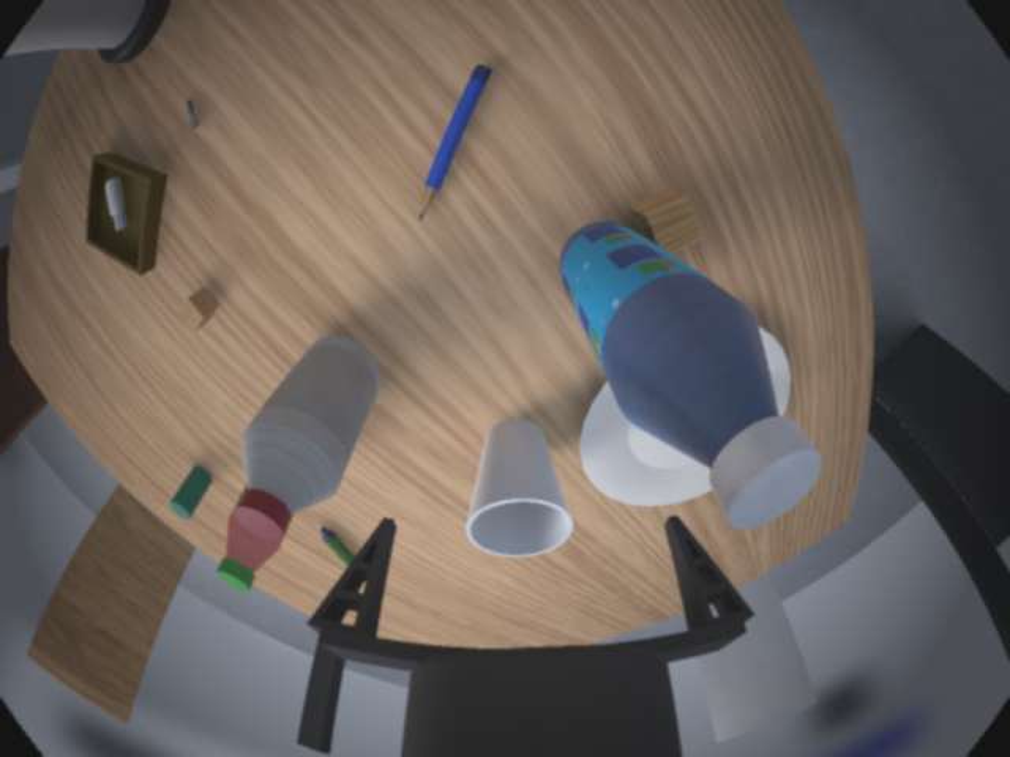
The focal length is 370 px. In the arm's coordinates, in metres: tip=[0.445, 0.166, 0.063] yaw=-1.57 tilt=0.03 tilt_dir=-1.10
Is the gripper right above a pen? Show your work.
Pen: at (455, 134)
Spot straight below the gripper: (517, 340)
Error right in the picture ≈ -0.038 m
Error up in the picture ≈ 0.141 m
Picture right, in the arm's axes = (cos(yaw), sin(yaw)) = (cos(-1.57), sin(-1.57)) = (0.001, -1.000)
Picture up, in the arm's axes = (-sin(yaw), cos(yaw)) = (1.000, 0.001)
Move = error right × picture right + error up × picture up = -0.038 × (0.001, -1.000) + 0.141 × (1.000, 0.001) = (0.141, 0.038) m
Target = tip + move = (0.445, 0.166) + (0.141, 0.038) = (0.586, 0.204) m
Length of the move = √(0.141² + 0.038²) = 0.146 m
Lined up (within 0.02 m)? 0.146 ≥ 0.02, so no
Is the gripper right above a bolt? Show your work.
Bolt: at (191, 115)
Spot straight below the gripper: (517, 340)
Error right in the picture ≈ -0.235 m
Error up in the picture ≈ 0.200 m
Picture right, in the arm's axes = (cos(yaw), sin(yaw)) = (cos(-1.57), sin(-1.57)) = (0.001, -1.000)
Picture up, in the arm's axes = (-sin(yaw), cos(yaw)) = (1.000, 0.001)
Move = error right × picture right + error up × picture up = -0.235 × (0.001, -1.000) + 0.200 × (1.000, 0.001) = (0.200, 0.235) m
Target = tip + move = (0.445, 0.166) + (0.200, 0.235) = (0.645, 0.401) m
Length of the move = √(0.200² + 0.235²) = 0.309 m
Lined up (within 0.02 m)? 0.309 ≥ 0.02, so no
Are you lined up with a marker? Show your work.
Marker: at (336, 544)
Spot straight below the gripper: (517, 340)
Error right in the picture ≈ -0.219 m
Error up in the picture ≈ -0.268 m
Picture right, in the arm's axes = (cos(yaw), sin(yaw)) = (cos(-1.57), sin(-1.57)) = (0.001, -1.000)
Picture up, in the arm's axes = (-sin(yaw), cos(yaw)) = (1.000, 0.001)
Move = error right × picture right + error up × picture up = -0.219 × (0.001, -1.000) + (-0.268) × (1.000, 0.001) = (-0.268, 0.219) m
Target = tip + move = (0.445, 0.166) + (-0.268, 0.219) = (0.177, 0.385) m
Length of the move = √((-0.268)² + 0.219²) = 0.346 m
Lined up (within 0.02 m)? 0.346 ≥ 0.02, so no
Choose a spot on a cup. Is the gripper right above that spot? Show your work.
Cup: at (518, 478)
Spot straight below the gripper: (517, 340)
Error right in the picture ≈ -0.001 m
Error up in the picture ≈ -0.064 m
Picture right, in the arm's axes = (cos(yaw), sin(yaw)) = (cos(-1.57), sin(-1.57)) = (0.001, -1.000)
Picture up, in the arm's axes = (-sin(yaw), cos(yaw)) = (1.000, 0.001)
Move = error right × picture right + error up × picture up = -0.001 × (0.001, -1.000) + (-0.064) × (1.000, 0.001) = (-0.064, 0.001) m
Target = tip + move = (0.445, 0.166) + (-0.064, 0.001) = (0.381, 0.167) m
Length of the move = √((-0.064)² + 0.001²) = 0.064 m
Lined up (within 0.02 m)? 0.064 ≥ 0.02, so no
